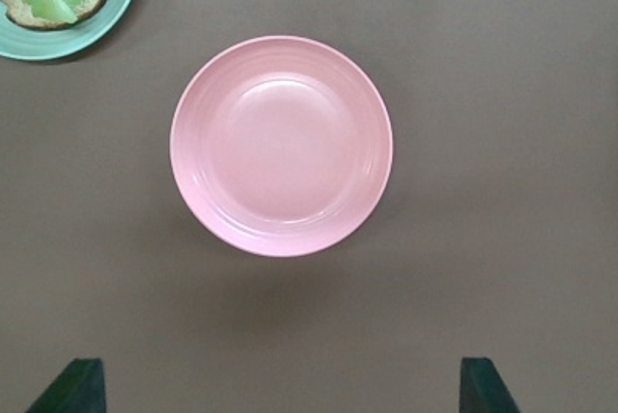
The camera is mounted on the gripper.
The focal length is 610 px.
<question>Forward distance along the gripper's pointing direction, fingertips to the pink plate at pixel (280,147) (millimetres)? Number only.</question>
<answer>397</answer>
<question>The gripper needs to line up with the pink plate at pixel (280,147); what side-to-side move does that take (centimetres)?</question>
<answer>2.9 left</answer>
